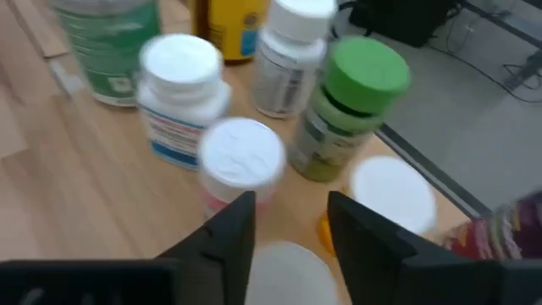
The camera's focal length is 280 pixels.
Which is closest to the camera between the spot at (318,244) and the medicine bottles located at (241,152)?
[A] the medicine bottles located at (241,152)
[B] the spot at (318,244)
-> [A] the medicine bottles located at (241,152)
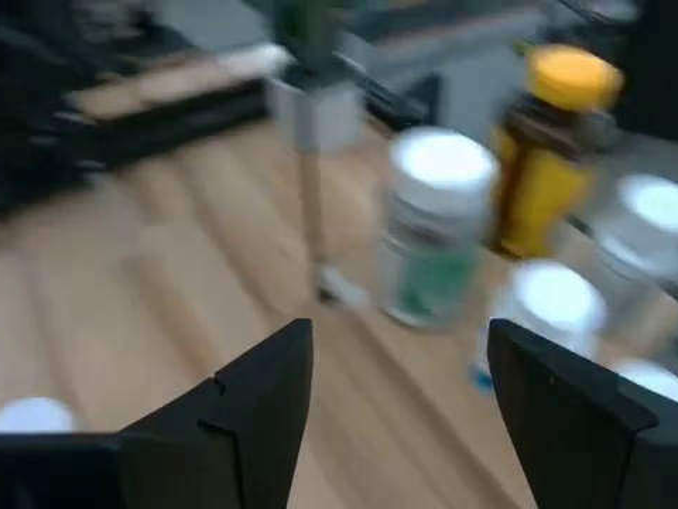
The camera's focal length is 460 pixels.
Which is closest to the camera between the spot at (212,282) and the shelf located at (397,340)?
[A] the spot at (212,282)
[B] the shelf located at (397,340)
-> [B] the shelf located at (397,340)
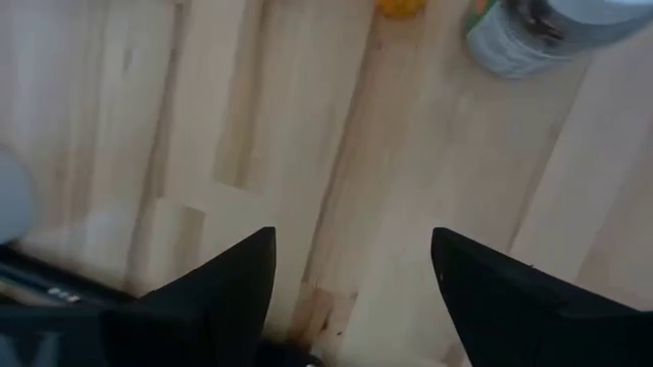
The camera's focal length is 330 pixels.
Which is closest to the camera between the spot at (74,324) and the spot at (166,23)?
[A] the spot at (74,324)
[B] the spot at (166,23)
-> [A] the spot at (74,324)
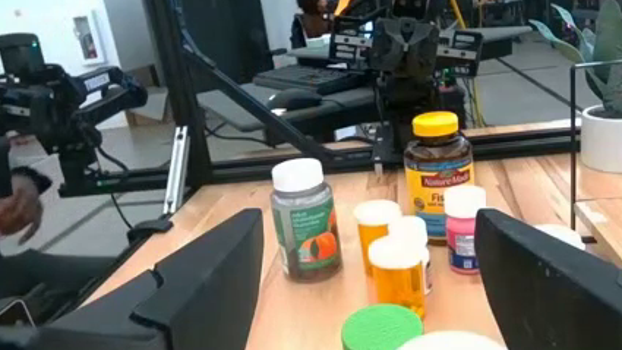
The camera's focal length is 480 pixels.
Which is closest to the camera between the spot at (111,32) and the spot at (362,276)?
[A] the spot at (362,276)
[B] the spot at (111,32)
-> [A] the spot at (362,276)
